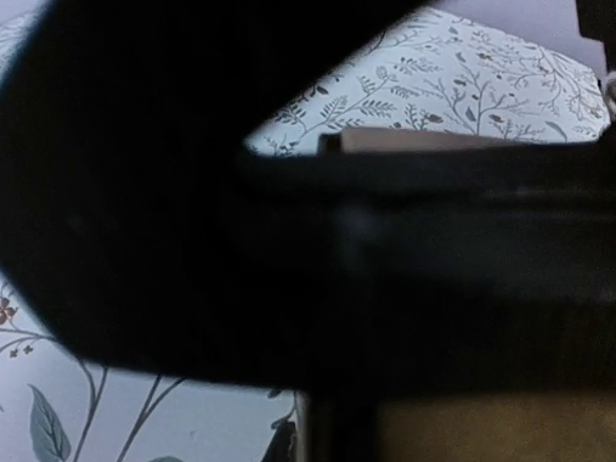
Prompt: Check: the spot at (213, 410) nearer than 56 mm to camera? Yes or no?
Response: No.

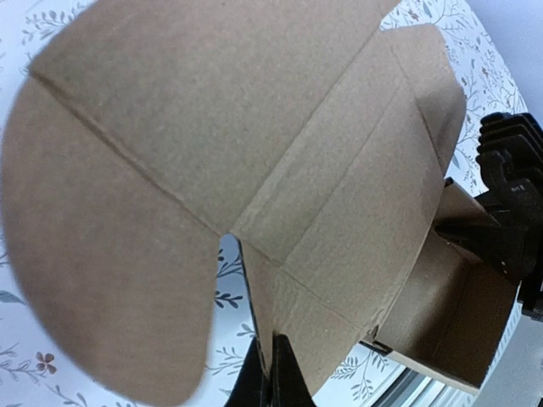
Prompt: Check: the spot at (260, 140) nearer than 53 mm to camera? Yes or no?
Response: No.

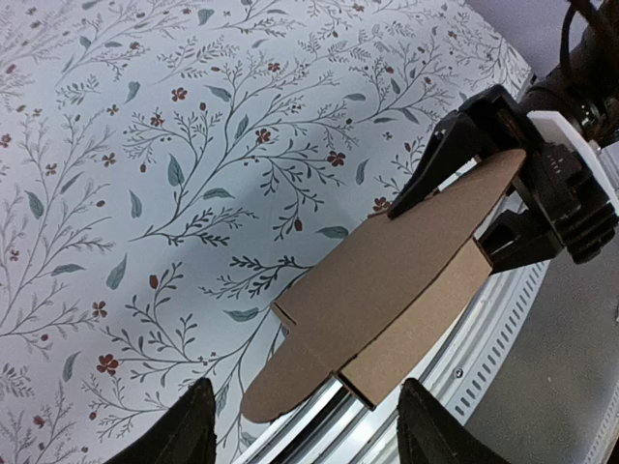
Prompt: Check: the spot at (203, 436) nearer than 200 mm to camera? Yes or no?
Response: Yes.

